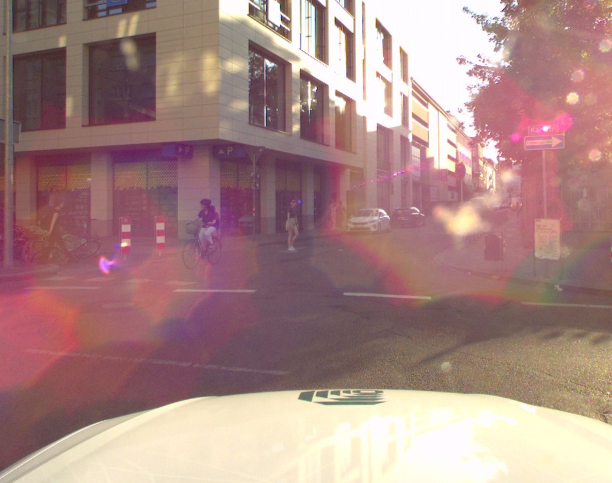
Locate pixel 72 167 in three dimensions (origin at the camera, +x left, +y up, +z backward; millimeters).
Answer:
(10517, 3400, -24065)

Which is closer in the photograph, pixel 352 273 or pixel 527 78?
pixel 352 273

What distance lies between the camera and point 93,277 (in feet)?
37.3

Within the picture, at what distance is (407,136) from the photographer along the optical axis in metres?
51.4

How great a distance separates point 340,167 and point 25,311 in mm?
27251

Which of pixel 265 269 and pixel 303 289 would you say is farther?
pixel 265 269

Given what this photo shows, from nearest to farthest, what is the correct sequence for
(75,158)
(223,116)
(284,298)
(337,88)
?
(284,298)
(223,116)
(75,158)
(337,88)

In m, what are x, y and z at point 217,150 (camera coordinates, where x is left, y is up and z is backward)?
(3.44, 3.64, -20.82)

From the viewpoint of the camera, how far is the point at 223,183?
22.4m

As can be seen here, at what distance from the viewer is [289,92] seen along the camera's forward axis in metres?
24.4

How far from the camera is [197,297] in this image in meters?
8.82

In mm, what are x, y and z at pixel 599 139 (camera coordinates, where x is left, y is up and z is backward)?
(-9743, 3301, -16324)

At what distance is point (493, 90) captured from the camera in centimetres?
1657

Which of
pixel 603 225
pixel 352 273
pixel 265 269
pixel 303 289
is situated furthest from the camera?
pixel 603 225

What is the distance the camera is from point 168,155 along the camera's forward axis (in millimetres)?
20108

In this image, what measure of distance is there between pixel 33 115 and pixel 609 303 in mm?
58160

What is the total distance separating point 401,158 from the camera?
53088 mm

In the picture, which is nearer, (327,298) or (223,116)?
(327,298)

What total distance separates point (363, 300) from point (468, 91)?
14.6m

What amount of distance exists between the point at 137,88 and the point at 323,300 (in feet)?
150

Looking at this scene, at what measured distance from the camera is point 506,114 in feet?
54.3

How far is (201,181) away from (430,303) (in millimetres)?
14488

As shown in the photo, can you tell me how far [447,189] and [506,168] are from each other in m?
55.4
